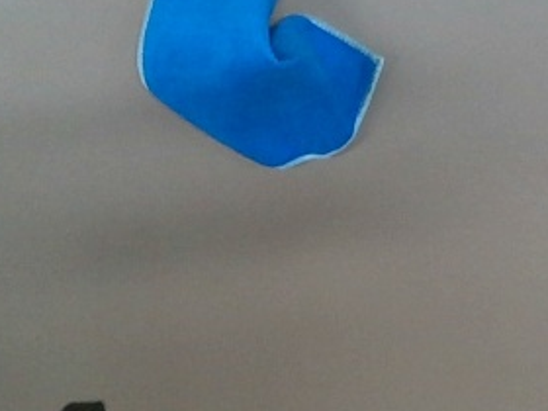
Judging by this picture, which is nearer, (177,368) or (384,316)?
(384,316)

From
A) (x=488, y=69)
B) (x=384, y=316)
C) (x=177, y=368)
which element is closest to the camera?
(x=488, y=69)

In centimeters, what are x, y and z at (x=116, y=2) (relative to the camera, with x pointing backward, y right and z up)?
(-60.6, -12.2, 16.0)

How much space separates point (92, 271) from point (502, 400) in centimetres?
36.8

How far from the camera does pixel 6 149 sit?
0.660 m

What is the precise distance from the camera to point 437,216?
61.0cm

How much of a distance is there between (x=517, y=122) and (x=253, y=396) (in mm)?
331

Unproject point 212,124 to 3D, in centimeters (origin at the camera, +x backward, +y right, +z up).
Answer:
(-60.0, -4.6, 6.4)

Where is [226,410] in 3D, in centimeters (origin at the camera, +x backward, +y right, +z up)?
(-69.9, -3.9, -17.9)

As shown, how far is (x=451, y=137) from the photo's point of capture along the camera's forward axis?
589 mm

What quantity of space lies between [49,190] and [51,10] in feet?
0.490

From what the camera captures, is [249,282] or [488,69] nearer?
[488,69]

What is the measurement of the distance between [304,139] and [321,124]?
2.2 centimetres

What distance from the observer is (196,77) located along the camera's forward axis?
0.567m

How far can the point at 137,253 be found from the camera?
26.30 inches

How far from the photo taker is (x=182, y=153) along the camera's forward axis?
634 mm

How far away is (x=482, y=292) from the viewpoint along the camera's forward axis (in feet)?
2.045

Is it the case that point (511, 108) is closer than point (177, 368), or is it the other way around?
point (511, 108)

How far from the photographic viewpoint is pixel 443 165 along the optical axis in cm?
59.7

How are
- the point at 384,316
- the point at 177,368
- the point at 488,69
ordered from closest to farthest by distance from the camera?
1. the point at 488,69
2. the point at 384,316
3. the point at 177,368

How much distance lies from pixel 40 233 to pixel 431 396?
36.2 cm

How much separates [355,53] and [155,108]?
168 millimetres

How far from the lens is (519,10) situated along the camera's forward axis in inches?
21.61
